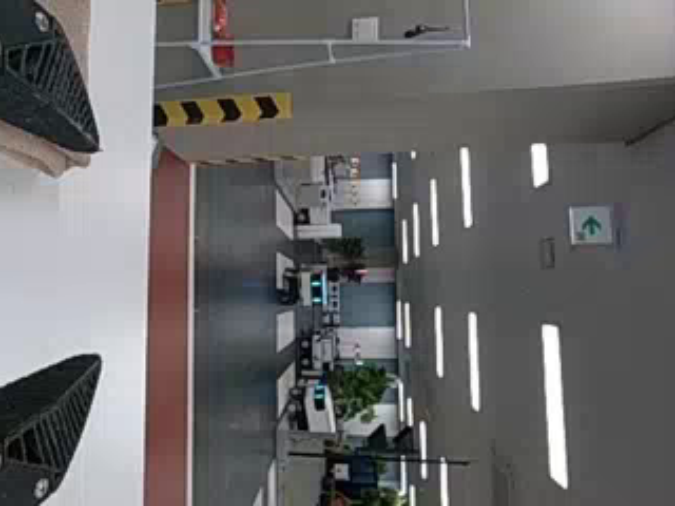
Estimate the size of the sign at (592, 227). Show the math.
True span ~ 21.9 cm
Endpoints: (592, 207), (592, 243)
Span in pixels = 243 - 207 = 36 px
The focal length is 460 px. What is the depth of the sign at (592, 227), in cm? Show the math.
Depth = focal length * true span / span in pixels = 460 * 21.9 / 36 = 279.8 cm
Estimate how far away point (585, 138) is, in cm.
255.7
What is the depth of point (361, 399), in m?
8.825
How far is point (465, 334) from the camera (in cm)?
661.7
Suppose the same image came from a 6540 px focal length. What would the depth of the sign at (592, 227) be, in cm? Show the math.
Depth = focal length * true span / span in pixels = 6540 * 21.9 / 36 = 3978.5 cm
